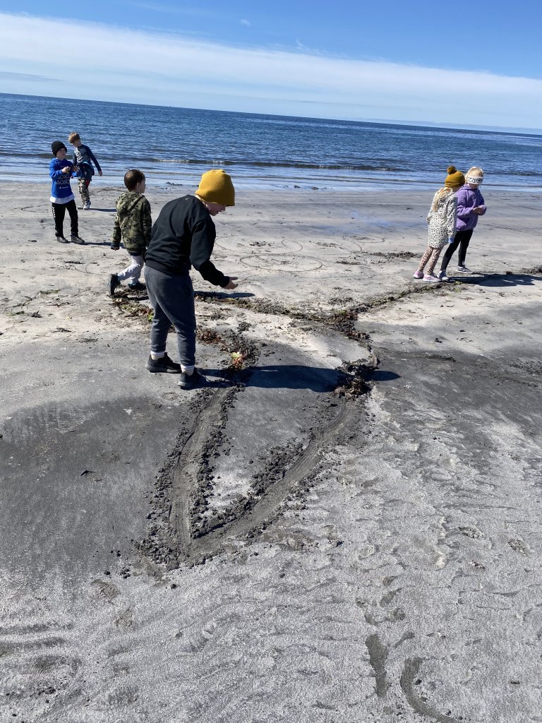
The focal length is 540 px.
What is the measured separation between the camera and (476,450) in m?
4.58

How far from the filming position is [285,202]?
1655 centimetres

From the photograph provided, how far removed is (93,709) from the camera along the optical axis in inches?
93.0

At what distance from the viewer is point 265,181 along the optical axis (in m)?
23.2

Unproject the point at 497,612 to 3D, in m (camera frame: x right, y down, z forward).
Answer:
(1.25, 1.38, 2.99)

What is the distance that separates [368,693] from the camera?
251 cm

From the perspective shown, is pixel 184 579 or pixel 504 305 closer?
pixel 184 579

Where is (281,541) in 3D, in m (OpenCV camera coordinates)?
(0.07, 1.13, 3.41)

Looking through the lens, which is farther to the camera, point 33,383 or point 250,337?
point 250,337

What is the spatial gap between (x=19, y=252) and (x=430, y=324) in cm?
658

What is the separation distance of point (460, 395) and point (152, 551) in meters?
3.57

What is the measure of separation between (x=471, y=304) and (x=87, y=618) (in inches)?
280

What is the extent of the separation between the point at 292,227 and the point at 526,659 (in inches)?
437

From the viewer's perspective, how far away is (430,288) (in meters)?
8.91

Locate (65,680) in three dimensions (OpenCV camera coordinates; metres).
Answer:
(-0.94, 1.46, 2.48)

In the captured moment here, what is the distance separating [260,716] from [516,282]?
29.5ft

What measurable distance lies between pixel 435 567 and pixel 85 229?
9.88m

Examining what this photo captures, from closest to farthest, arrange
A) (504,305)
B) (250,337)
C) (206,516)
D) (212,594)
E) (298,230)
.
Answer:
(212,594) < (206,516) < (250,337) < (504,305) < (298,230)

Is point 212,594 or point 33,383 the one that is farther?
point 33,383

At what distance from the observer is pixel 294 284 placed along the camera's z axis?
8.43 metres

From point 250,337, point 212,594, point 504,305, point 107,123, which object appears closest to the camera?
point 212,594

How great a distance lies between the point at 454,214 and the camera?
8.60 m

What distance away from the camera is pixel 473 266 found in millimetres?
10500
